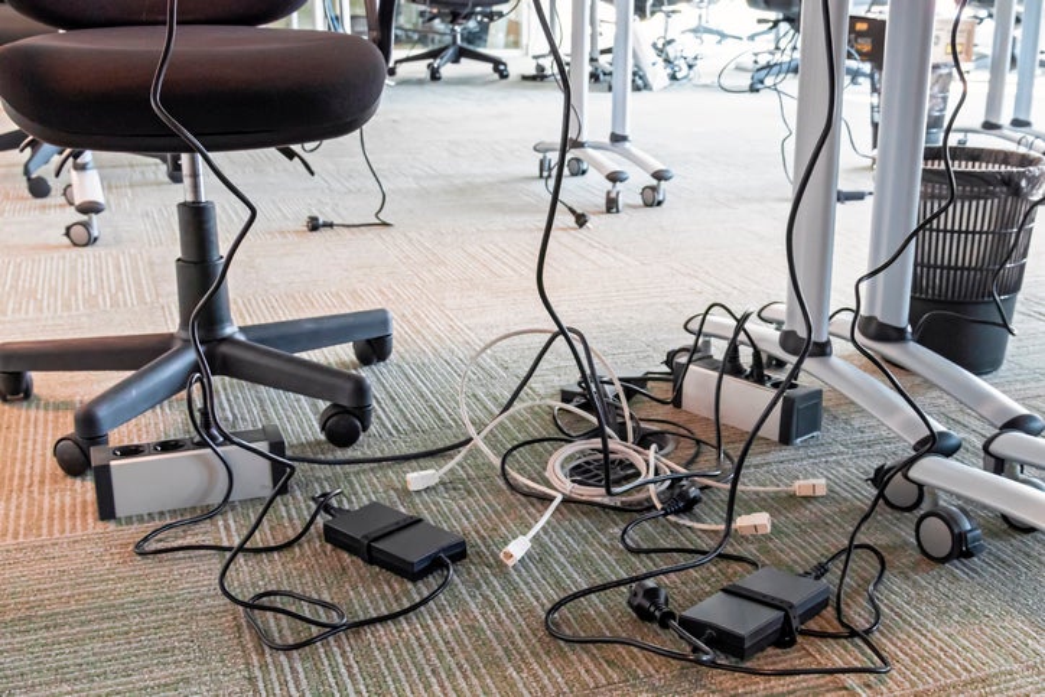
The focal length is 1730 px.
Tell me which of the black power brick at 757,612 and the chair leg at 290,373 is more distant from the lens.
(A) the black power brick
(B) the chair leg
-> (B)
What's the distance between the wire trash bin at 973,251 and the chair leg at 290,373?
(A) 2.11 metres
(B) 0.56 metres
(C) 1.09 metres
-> (C)
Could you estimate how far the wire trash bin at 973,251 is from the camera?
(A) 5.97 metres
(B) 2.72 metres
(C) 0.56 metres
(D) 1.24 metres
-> (B)
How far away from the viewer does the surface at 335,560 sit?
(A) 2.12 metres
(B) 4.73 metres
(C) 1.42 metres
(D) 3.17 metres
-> (A)
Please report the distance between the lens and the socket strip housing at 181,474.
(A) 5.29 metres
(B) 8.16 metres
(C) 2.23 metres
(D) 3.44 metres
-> (C)
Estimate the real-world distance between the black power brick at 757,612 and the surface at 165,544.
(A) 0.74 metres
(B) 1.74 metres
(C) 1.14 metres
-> (A)
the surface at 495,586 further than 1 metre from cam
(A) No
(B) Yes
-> (B)
